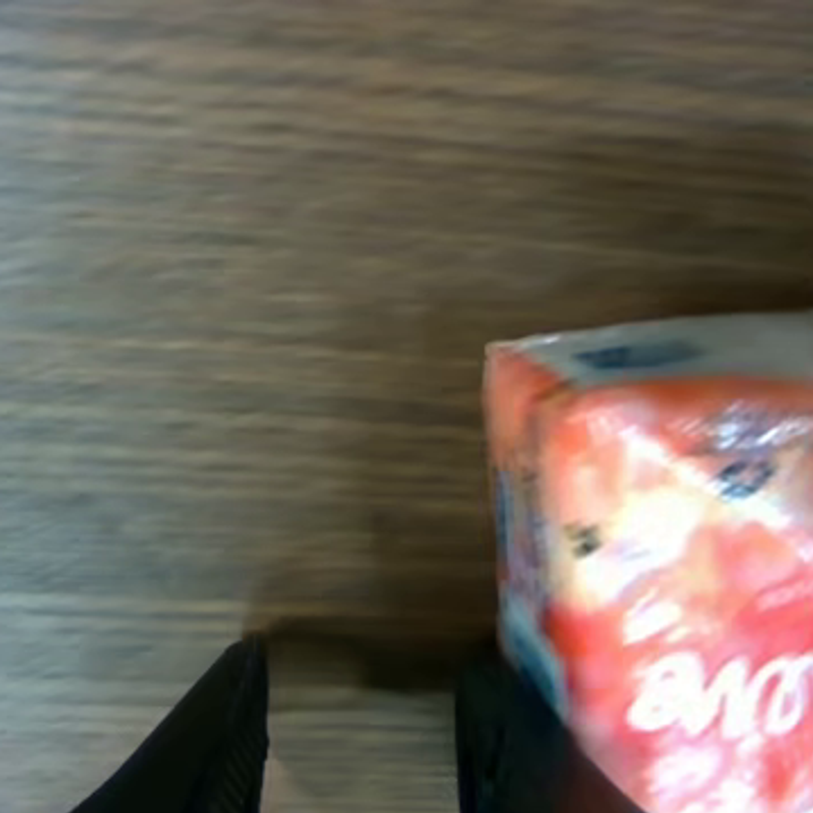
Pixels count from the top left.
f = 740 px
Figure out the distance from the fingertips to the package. About 2.2 inches from the package.
